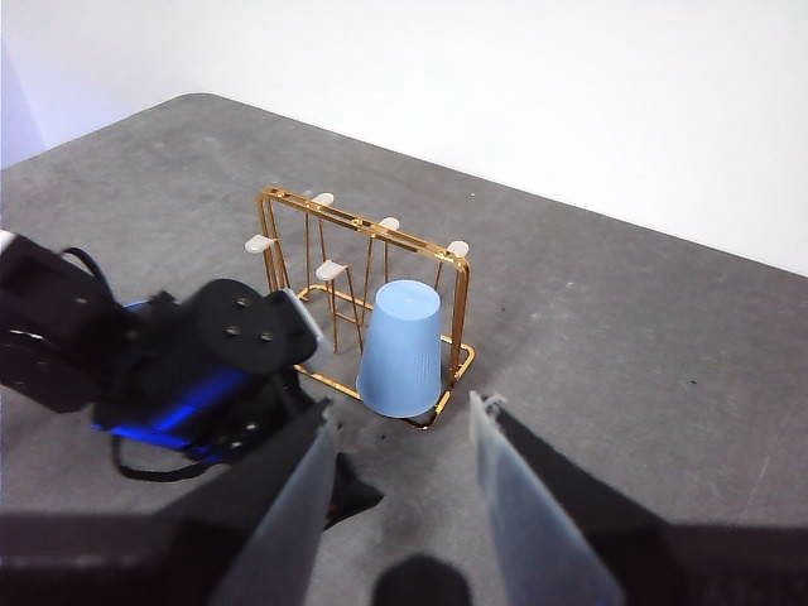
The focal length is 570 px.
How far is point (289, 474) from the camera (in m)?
0.09
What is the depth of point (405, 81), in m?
0.90
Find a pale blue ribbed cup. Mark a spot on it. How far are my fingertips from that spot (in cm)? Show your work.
Where the fingertips would meet: at (418, 437), depth ≈ 12.3 cm
Pale blue ribbed cup: at (399, 369), depth ≈ 48.9 cm
Ahead = object depth - fingertip depth = 48.9 - 12.3 = 36.6 cm
Right of the fingertips ≈ -1.4 cm
Down from the fingertips ≈ 2.9 cm
Distance = sqrt(ahead^2 + right^2 + down^2) = sqrt(36.6^2 + (-1.4)^2 + 2.9^2) = 36.7 cm
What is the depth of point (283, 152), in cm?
95.8
